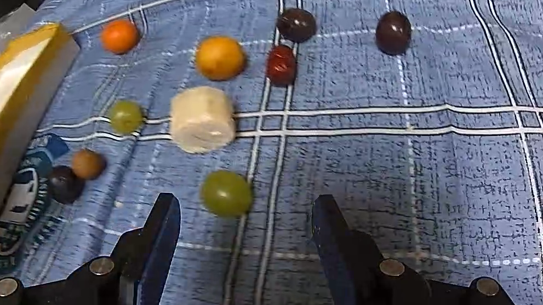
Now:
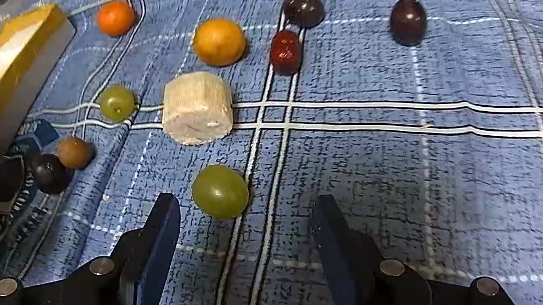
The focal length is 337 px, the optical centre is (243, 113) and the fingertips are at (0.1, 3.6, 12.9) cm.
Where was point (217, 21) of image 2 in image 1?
[216, 38]
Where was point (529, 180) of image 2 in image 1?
[508, 173]
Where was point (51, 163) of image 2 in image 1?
[65, 175]
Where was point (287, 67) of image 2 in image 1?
[283, 79]
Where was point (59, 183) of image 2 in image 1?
[73, 192]
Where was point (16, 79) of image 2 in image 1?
[26, 96]
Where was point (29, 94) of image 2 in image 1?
[38, 110]
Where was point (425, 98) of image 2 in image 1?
[409, 103]
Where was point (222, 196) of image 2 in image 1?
[228, 198]
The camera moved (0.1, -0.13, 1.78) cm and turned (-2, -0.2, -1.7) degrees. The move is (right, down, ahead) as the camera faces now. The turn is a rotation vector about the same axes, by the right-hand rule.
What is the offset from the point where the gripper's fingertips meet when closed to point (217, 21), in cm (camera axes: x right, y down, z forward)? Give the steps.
Match in image 1: (216, 38)
Lens distortion: small
Corrected for the turn = (216, 38) rotated by (2, 0.2, 1.7) degrees = (219, 25)
Disparity in y = 25 - 21 = 4 px, too small to triangulate
Estimated depth: about 20.7 cm
Right of the camera: about -1.7 cm
Down from the camera: about -5.8 cm
From the fingertips = (right, down, depth) - fingertips = (-1.7, -5.8, 20.7) - (0.1, 3.6, 12.9) = (-1.8, -9.4, 7.8) cm
Between the fingers? no
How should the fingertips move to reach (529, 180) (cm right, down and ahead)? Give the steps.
Match in image 1: (508, 173)
Lens distortion: too large to triangulate
Estimated depth: about 11.2 cm
Right of the camera: about 13.3 cm
Down from the camera: about 3.1 cm
From the fingertips = (right, down, depth) - fingertips = (13.3, 3.1, 11.2) - (0.1, 3.6, 12.9) = (13.2, -0.5, -1.7) cm
Between the fingers? no
